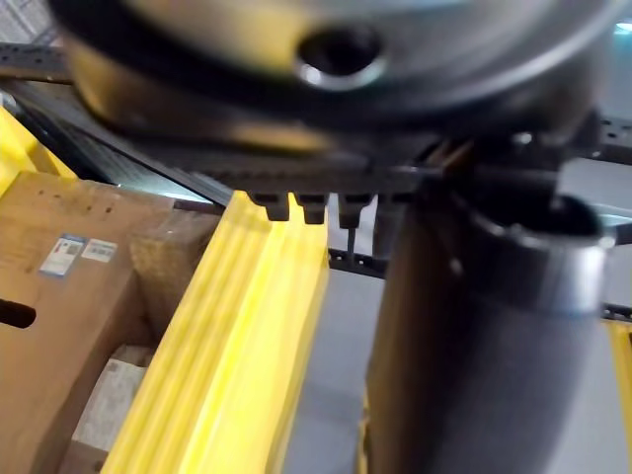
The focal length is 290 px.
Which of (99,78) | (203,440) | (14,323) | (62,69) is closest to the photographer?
(99,78)

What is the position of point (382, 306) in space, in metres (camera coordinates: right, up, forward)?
(0.011, -0.011, 0.064)

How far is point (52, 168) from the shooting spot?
558 millimetres

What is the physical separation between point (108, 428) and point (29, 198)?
41.4 cm

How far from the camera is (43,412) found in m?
0.334

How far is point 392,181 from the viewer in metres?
0.063

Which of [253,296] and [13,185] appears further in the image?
[13,185]

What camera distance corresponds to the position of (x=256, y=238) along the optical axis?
0.224m

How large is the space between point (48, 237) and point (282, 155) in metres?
0.586

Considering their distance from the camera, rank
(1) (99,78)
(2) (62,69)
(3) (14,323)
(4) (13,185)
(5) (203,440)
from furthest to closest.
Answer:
(4) (13,185) > (3) (14,323) > (2) (62,69) > (5) (203,440) > (1) (99,78)

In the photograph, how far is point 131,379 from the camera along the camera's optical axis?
14.66 inches

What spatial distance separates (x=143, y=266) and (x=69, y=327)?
11.6 centimetres

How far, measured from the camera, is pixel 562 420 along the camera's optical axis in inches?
1.69

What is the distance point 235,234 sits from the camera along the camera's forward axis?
0.223 metres

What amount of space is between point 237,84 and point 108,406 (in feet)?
1.509

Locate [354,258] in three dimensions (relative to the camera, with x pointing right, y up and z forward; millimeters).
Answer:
(55, -6, 704)

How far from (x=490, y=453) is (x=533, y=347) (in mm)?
19

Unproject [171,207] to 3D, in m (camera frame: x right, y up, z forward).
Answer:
(-0.256, 0.077, 0.469)

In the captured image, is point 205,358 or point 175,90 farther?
point 205,358

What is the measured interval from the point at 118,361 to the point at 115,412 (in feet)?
0.197

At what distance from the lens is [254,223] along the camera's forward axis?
228 millimetres

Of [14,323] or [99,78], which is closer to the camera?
[99,78]

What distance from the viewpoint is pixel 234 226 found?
8.87 inches
